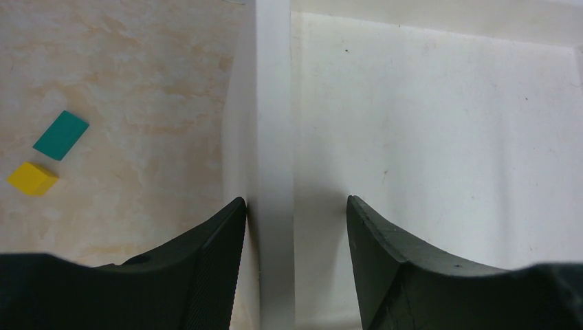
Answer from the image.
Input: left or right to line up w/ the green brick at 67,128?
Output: It's left for the green brick at 67,128.
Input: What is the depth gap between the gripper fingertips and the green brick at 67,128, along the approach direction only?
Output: 15.5 centimeters or so.
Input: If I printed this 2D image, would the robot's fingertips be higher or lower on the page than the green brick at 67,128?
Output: In the 2D image, the robot's fingertips appear lower than the green brick at 67,128.
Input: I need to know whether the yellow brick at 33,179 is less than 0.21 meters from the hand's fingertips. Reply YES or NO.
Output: NO
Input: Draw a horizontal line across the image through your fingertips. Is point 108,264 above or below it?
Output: In the image, point 108,264 is below the fingertips.
